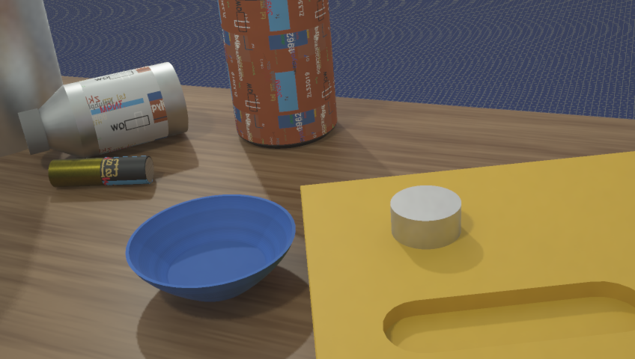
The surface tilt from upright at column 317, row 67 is 0 degrees.
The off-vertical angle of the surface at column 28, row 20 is 1 degree.
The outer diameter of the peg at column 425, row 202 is 3.1 centimeters.
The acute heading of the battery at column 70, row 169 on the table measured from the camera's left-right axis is 4 degrees.
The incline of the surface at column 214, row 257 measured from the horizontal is 0 degrees.
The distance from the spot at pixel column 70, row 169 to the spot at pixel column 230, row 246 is 14.4 centimeters.
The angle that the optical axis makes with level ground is 28 degrees.
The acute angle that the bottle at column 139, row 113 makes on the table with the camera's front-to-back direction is 66 degrees.
